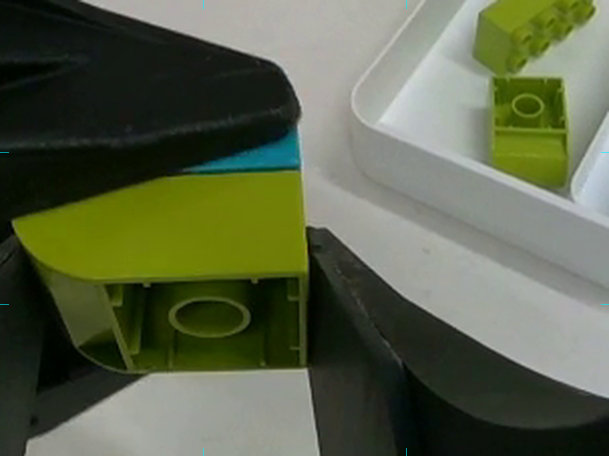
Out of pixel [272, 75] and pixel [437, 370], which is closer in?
pixel [437, 370]
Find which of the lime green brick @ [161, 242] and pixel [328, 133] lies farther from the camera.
pixel [328, 133]
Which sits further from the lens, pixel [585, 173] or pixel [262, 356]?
pixel [585, 173]
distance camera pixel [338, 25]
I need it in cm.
42.9 centimetres
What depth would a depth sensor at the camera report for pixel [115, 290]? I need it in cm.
12.6 centimetres
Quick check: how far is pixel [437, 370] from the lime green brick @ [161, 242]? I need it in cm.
5.1 centimetres
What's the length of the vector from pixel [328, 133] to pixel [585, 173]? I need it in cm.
11.7 centimetres
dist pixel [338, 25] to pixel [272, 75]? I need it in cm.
31.8 centimetres
